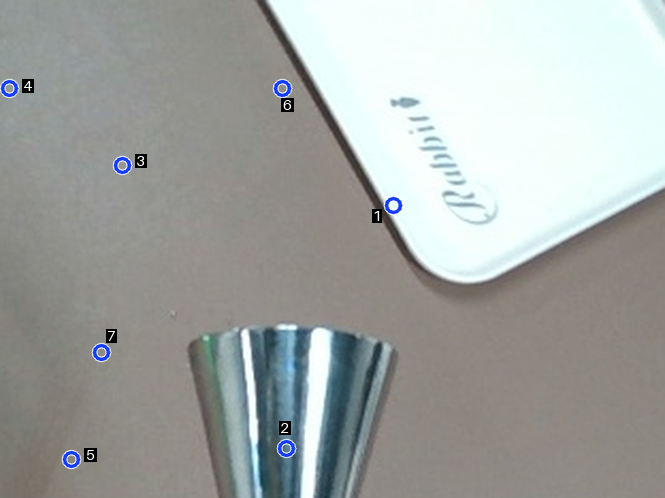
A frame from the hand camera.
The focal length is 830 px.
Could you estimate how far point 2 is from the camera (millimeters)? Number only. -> 138
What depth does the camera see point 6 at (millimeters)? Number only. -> 463
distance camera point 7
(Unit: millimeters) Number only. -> 406
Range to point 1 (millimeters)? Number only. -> 446
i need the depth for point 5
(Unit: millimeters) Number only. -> 389
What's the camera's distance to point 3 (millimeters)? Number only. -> 437
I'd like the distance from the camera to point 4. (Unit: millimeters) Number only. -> 441
